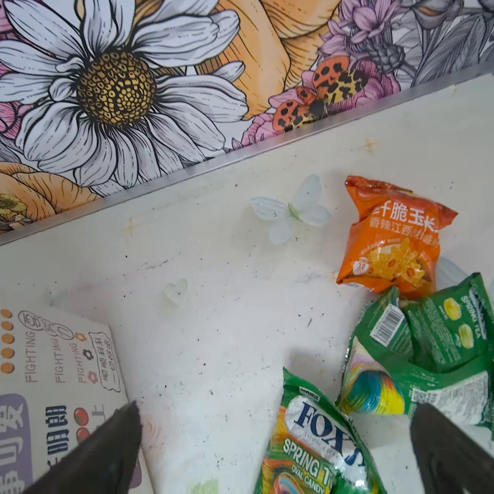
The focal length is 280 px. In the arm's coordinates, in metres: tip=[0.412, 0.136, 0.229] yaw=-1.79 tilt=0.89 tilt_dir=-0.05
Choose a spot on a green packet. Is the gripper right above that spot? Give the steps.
Green packet: pixel (440, 350)
Going straight down, the gripper lands at: (313, 399)
Error right in the image ≈ 0.108 m
Error up in the image ≈ 0.035 m
Image right, in the arm's axes = (cos(yaw), sin(yaw)) = (cos(-1.79), sin(-1.79)) = (-0.217, -0.976)
Image up, in the arm's axes = (-sin(yaw), cos(yaw)) = (0.976, -0.217)
Move = error right · image right + error up · image up = 0.108 · (-0.217, -0.976) + 0.035 · (0.976, -0.217) = (0.011, -0.113) m
Target = tip + move = (0.412, 0.136) + (0.011, -0.113) = (0.423, 0.023) m
Distance to move = √(0.011² + (-0.113)²) = 0.114 m
Lined up (within 0.02 m)? 0.114 ≥ 0.02, so no
